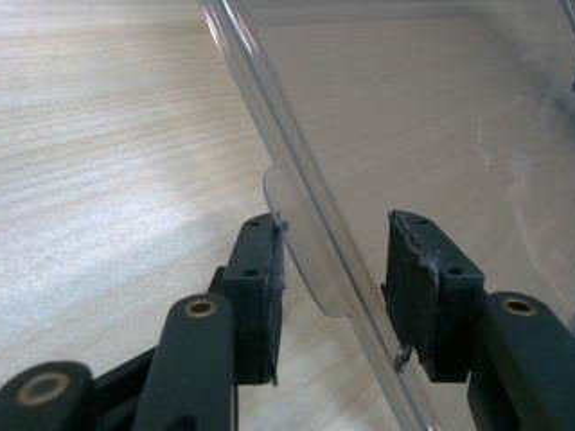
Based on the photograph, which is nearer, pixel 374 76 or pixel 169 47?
pixel 169 47

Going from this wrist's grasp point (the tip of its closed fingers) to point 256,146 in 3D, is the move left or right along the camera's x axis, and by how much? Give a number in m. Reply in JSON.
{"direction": "left", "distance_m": 0.025}

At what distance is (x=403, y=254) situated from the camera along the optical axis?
0.278 ft

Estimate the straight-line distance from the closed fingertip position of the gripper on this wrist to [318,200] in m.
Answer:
0.02

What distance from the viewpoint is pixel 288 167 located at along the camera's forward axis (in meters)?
0.13

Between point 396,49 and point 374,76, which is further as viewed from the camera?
point 396,49

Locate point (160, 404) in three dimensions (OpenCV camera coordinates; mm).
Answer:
(-16, 24, 49)

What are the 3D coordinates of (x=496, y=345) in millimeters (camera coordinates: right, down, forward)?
(33, 20, 59)

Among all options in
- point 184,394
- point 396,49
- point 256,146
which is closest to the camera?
point 184,394

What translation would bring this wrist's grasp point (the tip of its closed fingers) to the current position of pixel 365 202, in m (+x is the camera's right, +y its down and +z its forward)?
(0.017, -0.013, 0.044)

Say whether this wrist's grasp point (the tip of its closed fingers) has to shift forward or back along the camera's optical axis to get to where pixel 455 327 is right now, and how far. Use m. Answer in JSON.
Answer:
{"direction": "back", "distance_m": 0.042}

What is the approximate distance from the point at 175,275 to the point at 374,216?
0.08m

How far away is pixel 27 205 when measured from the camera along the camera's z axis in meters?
0.10

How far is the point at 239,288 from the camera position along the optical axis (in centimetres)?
7.4

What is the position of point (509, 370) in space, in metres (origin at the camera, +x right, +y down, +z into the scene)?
(0.032, 0.022, 0.054)

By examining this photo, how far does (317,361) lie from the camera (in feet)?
0.38

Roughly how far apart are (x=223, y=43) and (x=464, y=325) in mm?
126

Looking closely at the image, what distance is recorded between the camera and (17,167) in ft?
0.33

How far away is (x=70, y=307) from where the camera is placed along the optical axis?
0.303 feet

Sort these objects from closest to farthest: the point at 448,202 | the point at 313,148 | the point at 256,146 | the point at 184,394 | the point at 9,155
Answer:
the point at 184,394, the point at 9,155, the point at 256,146, the point at 313,148, the point at 448,202

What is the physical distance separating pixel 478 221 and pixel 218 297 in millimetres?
163

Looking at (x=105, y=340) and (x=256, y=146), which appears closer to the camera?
(x=105, y=340)

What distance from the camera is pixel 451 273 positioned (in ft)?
0.23

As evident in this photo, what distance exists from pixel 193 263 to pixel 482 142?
0.19 m

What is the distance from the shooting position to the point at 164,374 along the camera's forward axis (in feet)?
0.18

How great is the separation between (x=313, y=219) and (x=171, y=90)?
0.07 metres
